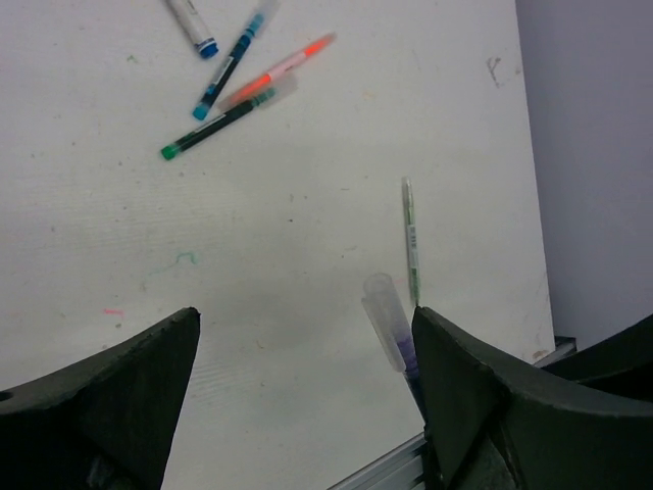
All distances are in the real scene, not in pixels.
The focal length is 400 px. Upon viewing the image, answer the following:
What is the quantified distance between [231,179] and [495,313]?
0.402 m

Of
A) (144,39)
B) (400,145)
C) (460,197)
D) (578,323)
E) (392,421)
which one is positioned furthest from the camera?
(578,323)

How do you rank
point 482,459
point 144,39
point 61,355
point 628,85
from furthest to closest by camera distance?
point 628,85 > point 144,39 > point 61,355 > point 482,459

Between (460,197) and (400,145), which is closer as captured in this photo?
(400,145)

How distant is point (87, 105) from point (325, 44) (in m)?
0.227

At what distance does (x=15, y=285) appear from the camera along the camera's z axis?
236mm

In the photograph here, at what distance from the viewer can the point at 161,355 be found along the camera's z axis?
108 millimetres

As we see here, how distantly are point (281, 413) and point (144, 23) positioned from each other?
32.3 centimetres

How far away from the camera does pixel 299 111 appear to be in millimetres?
366

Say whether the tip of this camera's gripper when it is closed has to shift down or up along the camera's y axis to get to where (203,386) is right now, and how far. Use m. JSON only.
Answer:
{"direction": "down", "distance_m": 0.080}

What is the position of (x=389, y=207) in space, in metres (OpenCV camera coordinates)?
(0.061, -0.043, 0.429)

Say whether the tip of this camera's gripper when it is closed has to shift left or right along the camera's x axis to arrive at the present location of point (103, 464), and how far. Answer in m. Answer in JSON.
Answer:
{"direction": "left", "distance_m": 0.039}

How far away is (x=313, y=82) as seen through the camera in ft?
1.238

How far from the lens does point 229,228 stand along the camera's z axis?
0.319 meters

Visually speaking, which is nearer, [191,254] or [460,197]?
[191,254]

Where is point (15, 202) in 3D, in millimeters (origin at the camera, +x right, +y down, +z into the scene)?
(-192, -28, 238)

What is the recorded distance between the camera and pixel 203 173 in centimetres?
30.9

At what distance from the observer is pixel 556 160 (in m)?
0.654

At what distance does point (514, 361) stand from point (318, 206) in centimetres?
29.4

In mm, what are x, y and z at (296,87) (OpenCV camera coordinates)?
(-33, -147, 364)

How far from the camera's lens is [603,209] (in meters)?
0.611

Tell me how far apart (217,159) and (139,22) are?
0.109 metres

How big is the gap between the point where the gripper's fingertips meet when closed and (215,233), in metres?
0.188

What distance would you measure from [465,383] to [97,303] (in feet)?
0.825

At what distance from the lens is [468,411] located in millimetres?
91

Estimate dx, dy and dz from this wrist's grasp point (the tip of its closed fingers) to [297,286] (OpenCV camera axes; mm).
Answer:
(-23, 10, 207)
